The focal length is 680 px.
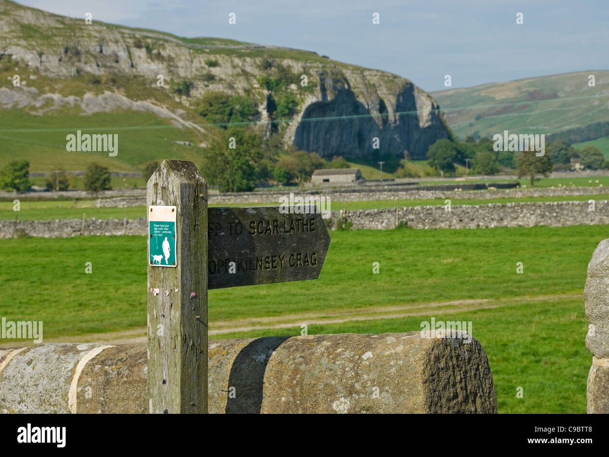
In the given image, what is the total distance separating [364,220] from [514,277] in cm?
1469

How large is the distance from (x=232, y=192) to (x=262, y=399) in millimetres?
74163

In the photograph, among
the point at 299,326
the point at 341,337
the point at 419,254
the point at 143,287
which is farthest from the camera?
the point at 419,254

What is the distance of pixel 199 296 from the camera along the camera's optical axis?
403 centimetres

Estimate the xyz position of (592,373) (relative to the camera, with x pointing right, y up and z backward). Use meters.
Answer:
(2.59, -1.30, -6.09)

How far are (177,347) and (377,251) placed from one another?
24.7 m

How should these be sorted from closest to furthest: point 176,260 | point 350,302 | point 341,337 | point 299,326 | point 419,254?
1. point 176,260
2. point 341,337
3. point 299,326
4. point 350,302
5. point 419,254

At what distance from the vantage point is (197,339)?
13.3 feet

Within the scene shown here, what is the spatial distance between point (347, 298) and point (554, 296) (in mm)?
5675

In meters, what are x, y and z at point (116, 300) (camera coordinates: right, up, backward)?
(-5.57, -2.13, -20.13)

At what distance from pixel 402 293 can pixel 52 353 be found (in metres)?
15.5

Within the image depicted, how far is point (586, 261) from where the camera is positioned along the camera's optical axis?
24309mm

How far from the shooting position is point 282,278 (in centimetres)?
469

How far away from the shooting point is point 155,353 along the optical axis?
405 cm

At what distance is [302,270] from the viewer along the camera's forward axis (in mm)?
4832

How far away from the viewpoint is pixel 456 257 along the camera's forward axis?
2629 centimetres

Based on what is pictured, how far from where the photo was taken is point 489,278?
22.0 metres

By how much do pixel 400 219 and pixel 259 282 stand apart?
3192 cm

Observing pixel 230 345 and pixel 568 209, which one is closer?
pixel 230 345

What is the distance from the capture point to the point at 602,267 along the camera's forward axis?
576cm

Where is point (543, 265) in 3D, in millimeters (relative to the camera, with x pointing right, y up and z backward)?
(8411, -1298, -23856)

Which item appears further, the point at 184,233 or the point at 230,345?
the point at 230,345

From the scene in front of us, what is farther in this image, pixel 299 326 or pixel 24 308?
pixel 24 308
